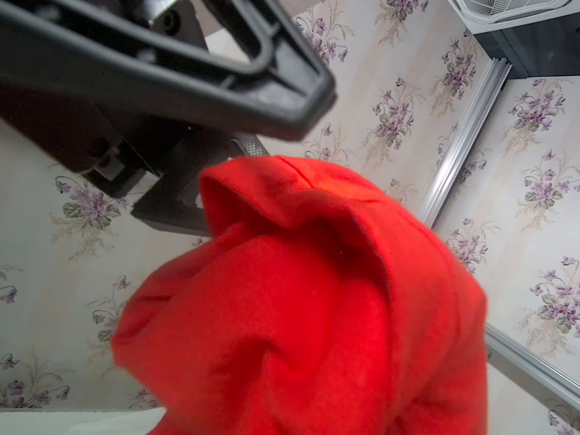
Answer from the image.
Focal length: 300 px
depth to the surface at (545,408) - 47.8 centimeters
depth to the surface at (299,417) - 5.5 centimeters
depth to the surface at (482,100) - 69.6 centimeters
